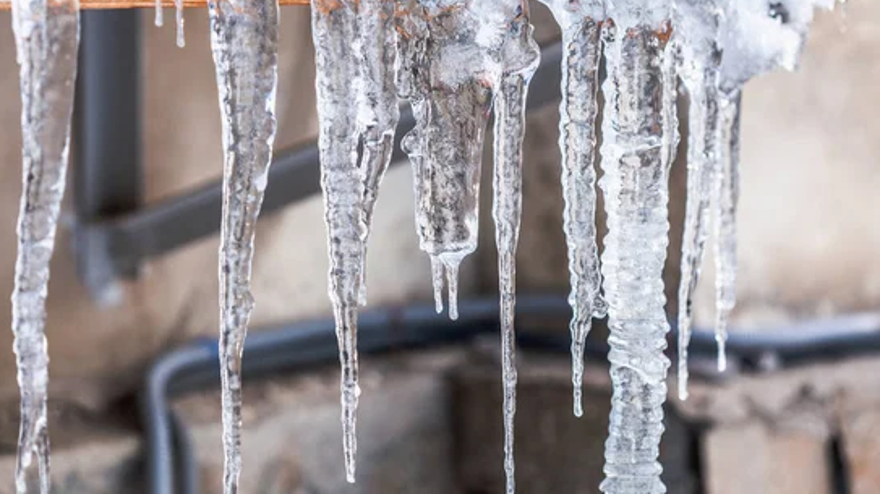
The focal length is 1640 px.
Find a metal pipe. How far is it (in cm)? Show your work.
Location: (206, 201)
Endpoints: (80, 256), (559, 72)
Span in pixels = √((559 - 80)² + (256 - 72)²) = 513 px
True span ≈ 62.8 cm
Distance = focal length × true span / span in pixels = 1640 × 62.8 / 513 = 200.8 cm
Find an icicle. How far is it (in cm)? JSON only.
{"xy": [352, 143], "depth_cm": 115.2}
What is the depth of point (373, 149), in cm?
117.2
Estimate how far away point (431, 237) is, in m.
1.20
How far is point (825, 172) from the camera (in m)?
2.20
